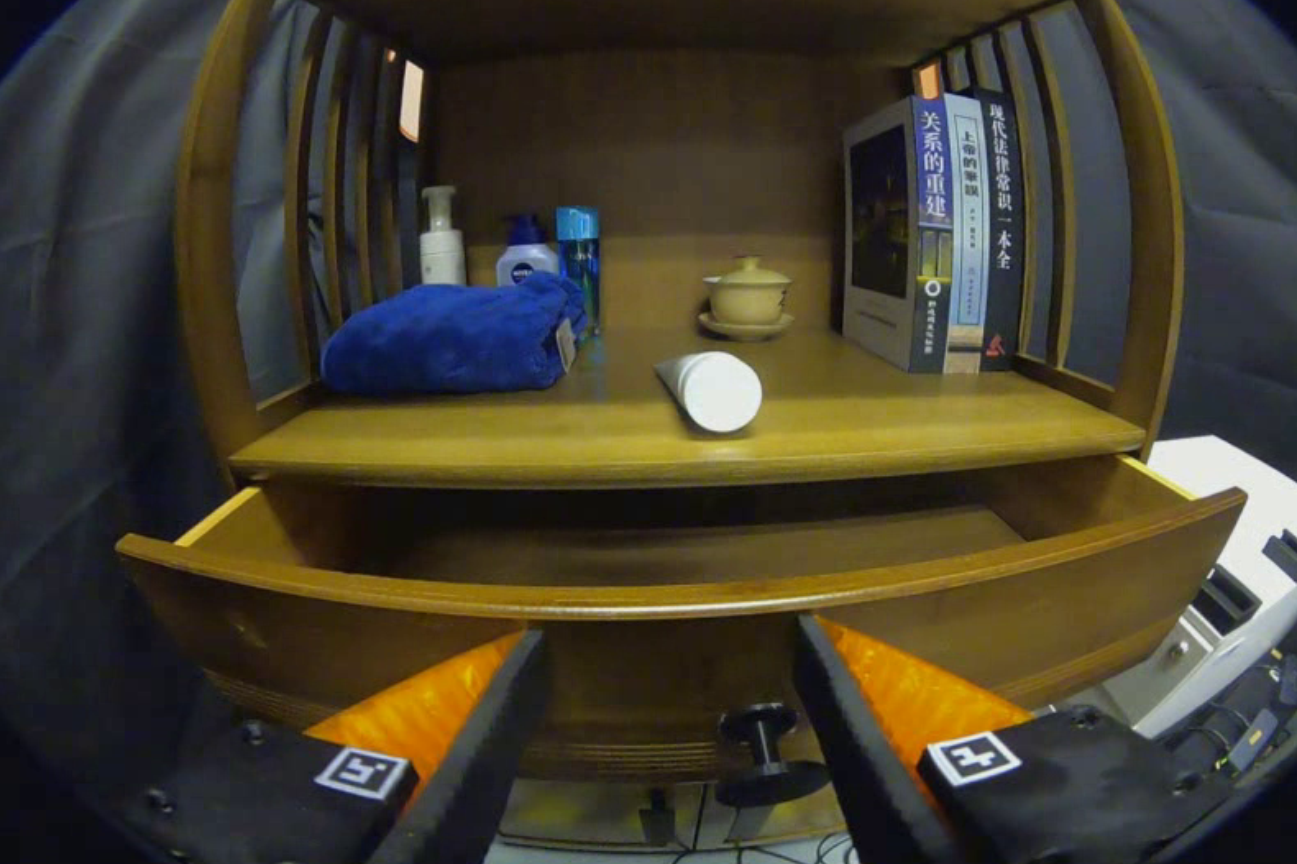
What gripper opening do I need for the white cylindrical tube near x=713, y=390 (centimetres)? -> 4.1 cm.
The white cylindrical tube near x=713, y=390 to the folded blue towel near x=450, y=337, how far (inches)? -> 7.1 in.
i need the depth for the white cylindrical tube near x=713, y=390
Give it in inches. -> 9.7 in.
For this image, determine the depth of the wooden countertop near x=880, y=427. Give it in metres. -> 0.266 m.
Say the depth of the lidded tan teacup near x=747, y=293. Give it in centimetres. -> 46.4 cm.
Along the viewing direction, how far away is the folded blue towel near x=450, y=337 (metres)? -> 0.321 m.
